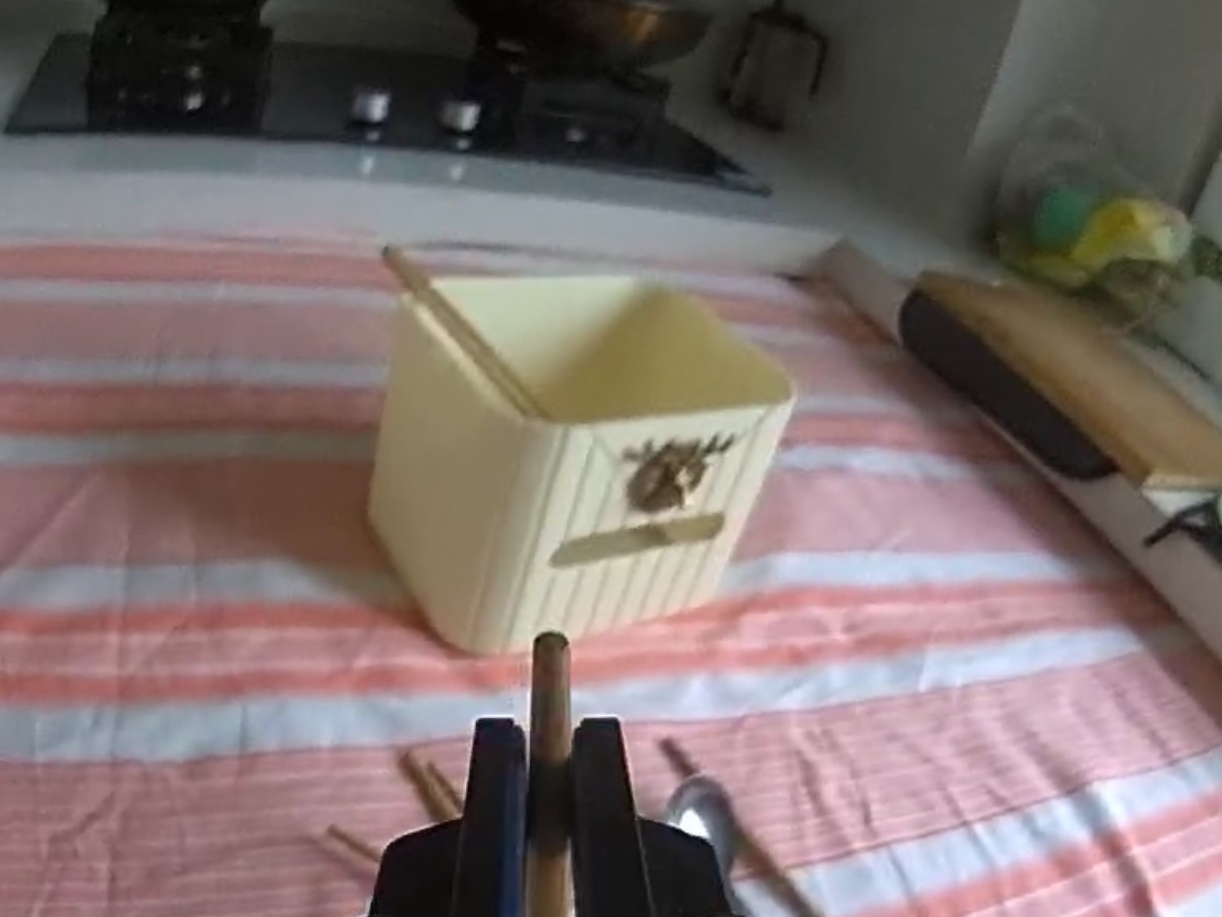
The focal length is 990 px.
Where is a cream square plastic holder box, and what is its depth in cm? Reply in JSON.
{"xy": [579, 481], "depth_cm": 39.0}
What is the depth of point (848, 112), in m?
1.206
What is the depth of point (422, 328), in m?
0.415
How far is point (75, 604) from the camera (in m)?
0.394
